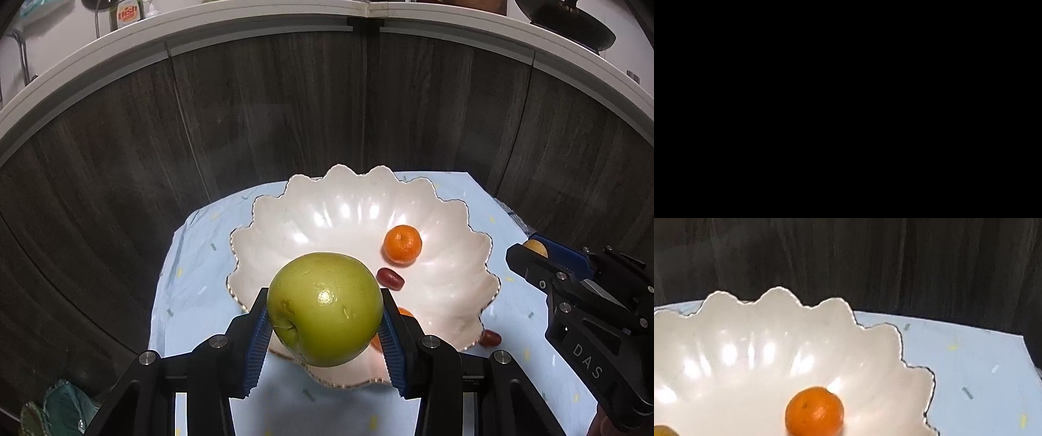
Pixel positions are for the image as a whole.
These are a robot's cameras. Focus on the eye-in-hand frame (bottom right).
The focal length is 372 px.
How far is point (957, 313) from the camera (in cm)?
55.8
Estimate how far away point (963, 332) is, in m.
0.416
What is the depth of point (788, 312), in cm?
35.6
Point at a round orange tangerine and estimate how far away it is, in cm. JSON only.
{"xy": [814, 416], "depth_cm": 27.4}
